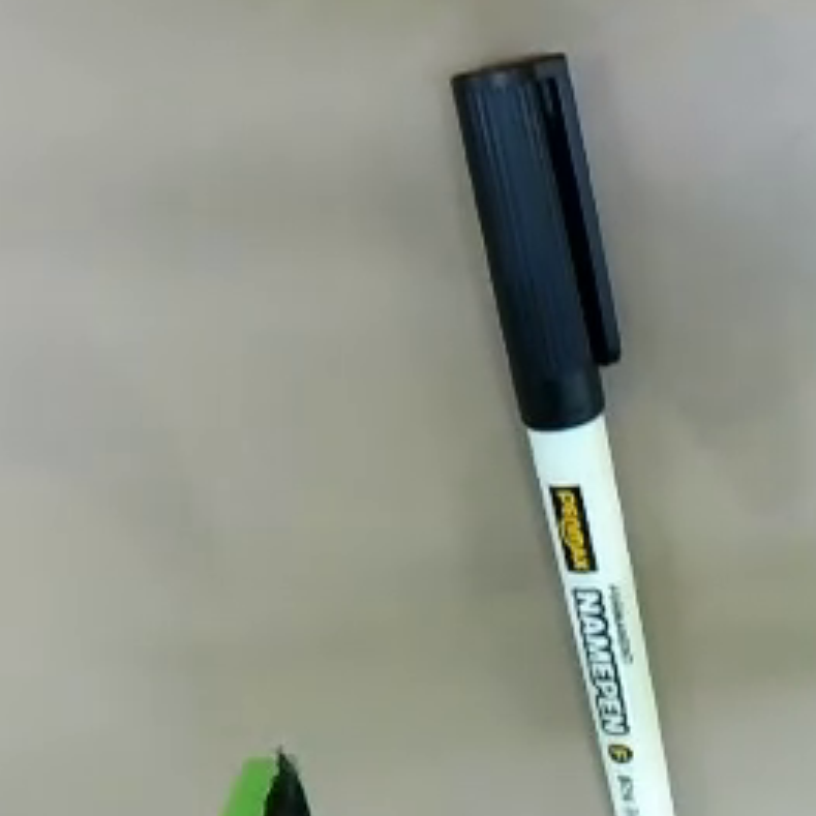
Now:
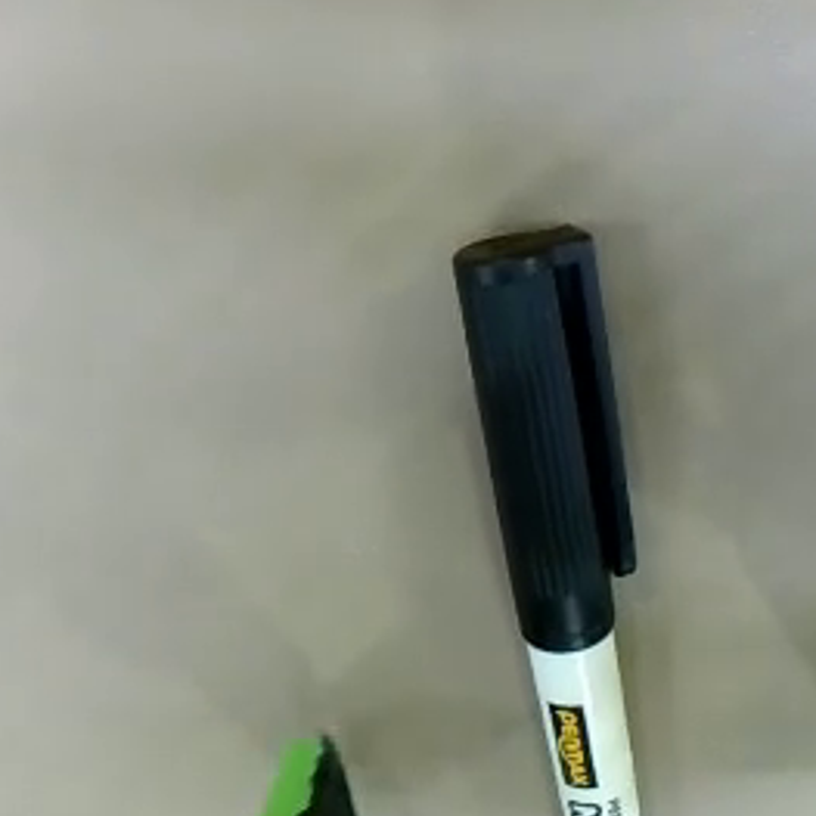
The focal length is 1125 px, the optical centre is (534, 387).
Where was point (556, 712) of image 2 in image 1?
[557, 494]
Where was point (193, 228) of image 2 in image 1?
[232, 75]
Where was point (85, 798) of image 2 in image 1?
[123, 635]
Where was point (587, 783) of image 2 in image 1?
[588, 567]
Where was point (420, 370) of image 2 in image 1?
[426, 187]
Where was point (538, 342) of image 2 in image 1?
[526, 142]
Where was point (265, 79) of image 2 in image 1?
out of view
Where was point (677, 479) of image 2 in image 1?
[651, 276]
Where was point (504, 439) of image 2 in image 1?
[500, 230]
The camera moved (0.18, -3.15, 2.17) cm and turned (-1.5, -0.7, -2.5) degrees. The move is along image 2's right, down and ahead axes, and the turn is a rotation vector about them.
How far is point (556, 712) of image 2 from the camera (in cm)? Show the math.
Match in image 1: (557, 494)
Lens distortion: too large to triangulate
Depth by eye ≈ 14.5 cm
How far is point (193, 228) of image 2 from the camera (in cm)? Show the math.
Match in image 1: (232, 75)
Lens distortion: too large to triangulate
Depth by eye ≈ 13.1 cm
